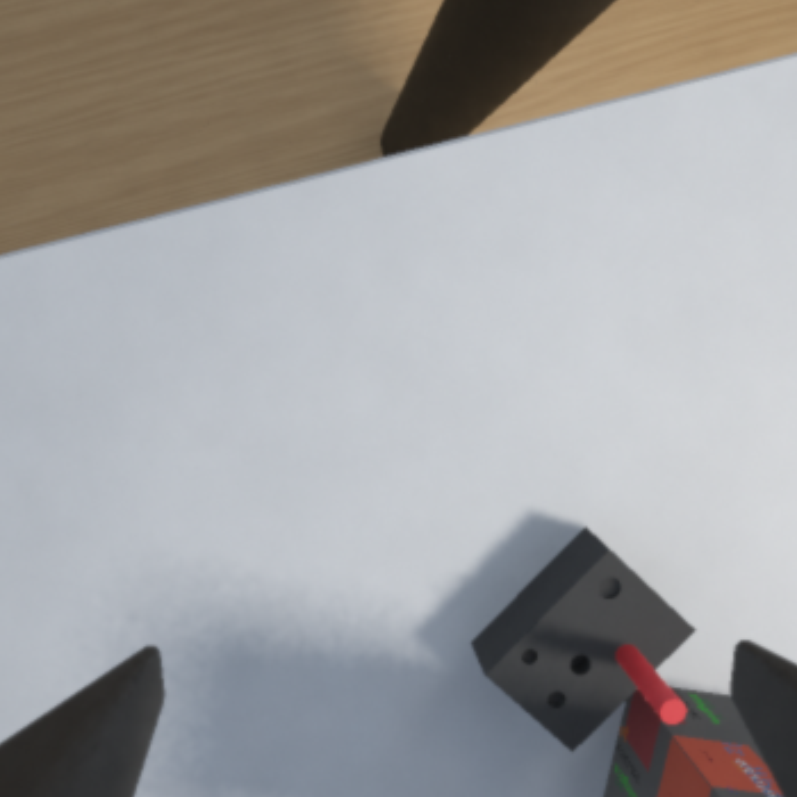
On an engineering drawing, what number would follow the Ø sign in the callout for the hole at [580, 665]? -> Roughly 1.0 centimeters.
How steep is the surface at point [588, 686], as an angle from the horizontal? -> Roughly 1 degree.
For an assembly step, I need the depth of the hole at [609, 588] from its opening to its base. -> Roughly 0.3 centimeters.
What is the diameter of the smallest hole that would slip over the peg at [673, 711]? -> Roughly 1.1 centimeters.
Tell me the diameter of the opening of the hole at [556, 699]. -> Roughly 0.9 centimeters.
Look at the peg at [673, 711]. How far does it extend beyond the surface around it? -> Roughly 4.8 centimeters.
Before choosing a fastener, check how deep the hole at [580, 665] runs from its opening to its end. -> Roughly 1.0 centimeters.
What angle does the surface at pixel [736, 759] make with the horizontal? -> Roughly 90 degrees.
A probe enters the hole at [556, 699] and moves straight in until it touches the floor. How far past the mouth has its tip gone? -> Roughly 0.5 centimeters.
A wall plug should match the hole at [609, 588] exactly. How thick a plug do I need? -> Roughly 1.1 centimeters.
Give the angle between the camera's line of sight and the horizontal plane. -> Roughly 79 degrees.
